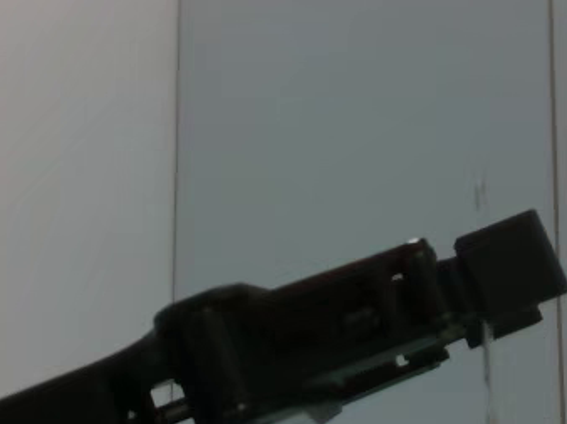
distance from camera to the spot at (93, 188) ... 86.7 centimeters.
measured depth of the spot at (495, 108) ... 63.6 centimeters.
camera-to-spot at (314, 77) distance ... 78.6 centimeters.
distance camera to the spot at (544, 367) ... 57.1 centimeters.
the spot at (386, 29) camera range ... 73.0 centimeters.
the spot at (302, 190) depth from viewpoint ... 77.3 centimeters.
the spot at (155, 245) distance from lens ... 89.1 centimeters.
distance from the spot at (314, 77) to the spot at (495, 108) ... 18.9 centimeters.
